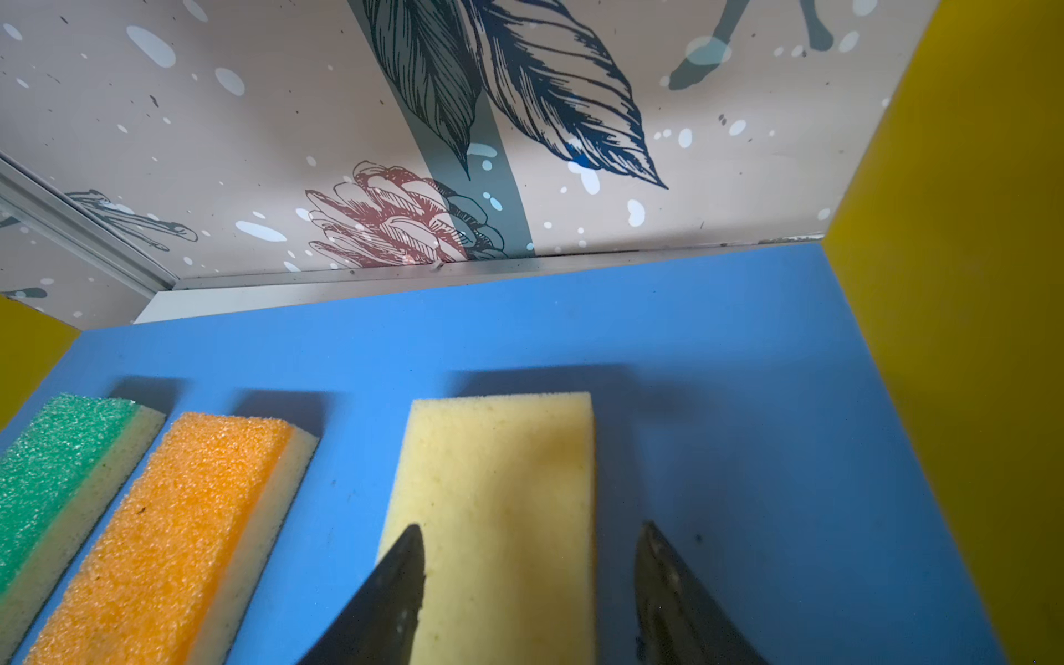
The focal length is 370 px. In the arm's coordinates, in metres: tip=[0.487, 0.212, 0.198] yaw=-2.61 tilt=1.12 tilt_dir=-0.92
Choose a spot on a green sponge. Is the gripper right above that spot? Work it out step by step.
Green sponge: pixel (97, 437)
Where the gripper would land: (542, 551)
Offset right in the picture ≈ -0.229 m
Offset up in the picture ≈ 0.056 m
Picture right, in the arm's axes = (cos(yaw), sin(yaw)) = (cos(-2.61), sin(-2.61)) = (-0.862, -0.507)
Picture up, in the arm's axes = (-sin(yaw), cos(yaw)) = (0.507, -0.862)
Move = offset right × picture right + offset up × picture up = -0.229 × (-0.862, -0.507) + 0.056 × (0.507, -0.862) = (0.226, 0.068) m
Target = tip + move = (0.487, 0.212) + (0.226, 0.068) = (0.713, 0.280) m
Distance to move = √(0.226² + 0.068²) = 0.236 m
Lined up (within 0.02 m)? 0.236 ≥ 0.02, so no
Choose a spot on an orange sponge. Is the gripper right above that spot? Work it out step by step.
Orange sponge: pixel (157, 597)
Where the gripper would land: (542, 551)
Offset right in the picture ≈ -0.143 m
Offset up in the picture ≈ -0.009 m
Picture right, in the arm's axes = (cos(yaw), sin(yaw)) = (cos(-2.61), sin(-2.61)) = (-0.862, -0.507)
Picture up, in the arm's axes = (-sin(yaw), cos(yaw)) = (0.507, -0.862)
Move = offset right × picture right + offset up × picture up = -0.143 × (-0.862, -0.507) + (-0.009) × (0.507, -0.862) = (0.119, 0.080) m
Target = tip + move = (0.487, 0.212) + (0.119, 0.080) = (0.606, 0.292) m
Distance to move = √(0.119² + 0.080²) = 0.143 m
Lined up (within 0.02 m)? 0.143 ≥ 0.02, so no
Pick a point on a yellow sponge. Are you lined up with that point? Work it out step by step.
Yellow sponge: pixel (496, 460)
Where the gripper would land: (542, 551)
Offset right in the picture ≈ -0.015 m
Offset up in the picture ≈ 0.026 m
Picture right, in the arm's axes = (cos(yaw), sin(yaw)) = (cos(-2.61), sin(-2.61)) = (-0.862, -0.507)
Picture up, in the arm's axes = (-sin(yaw), cos(yaw)) = (0.507, -0.862)
Move = offset right × picture right + offset up × picture up = -0.015 × (-0.862, -0.507) + 0.026 × (0.507, -0.862) = (0.026, -0.015) m
Target = tip + move = (0.487, 0.212) + (0.026, -0.015) = (0.513, 0.197) m
Distance to move = √(0.026² + (-0.015)²) = 0.030 m
Lined up (within 0.02 m)? 0.030 ≥ 0.02, so no
